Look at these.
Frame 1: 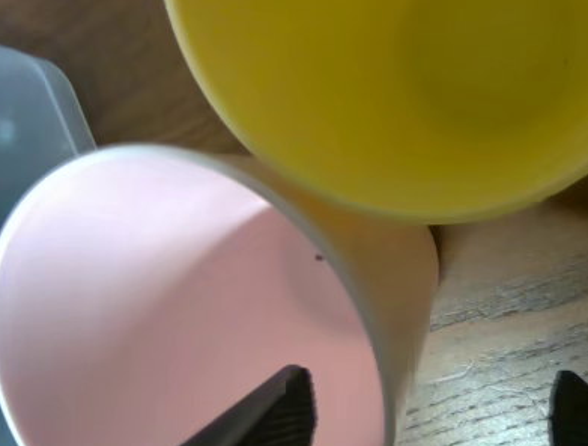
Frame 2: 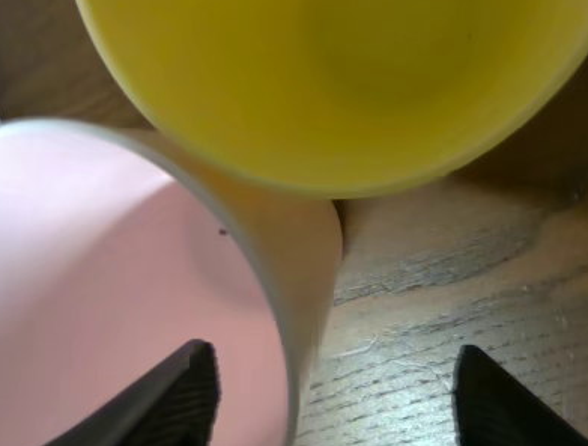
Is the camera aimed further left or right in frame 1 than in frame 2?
Left

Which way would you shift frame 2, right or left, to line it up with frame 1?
Right

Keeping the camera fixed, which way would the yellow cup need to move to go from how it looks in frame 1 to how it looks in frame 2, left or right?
Left

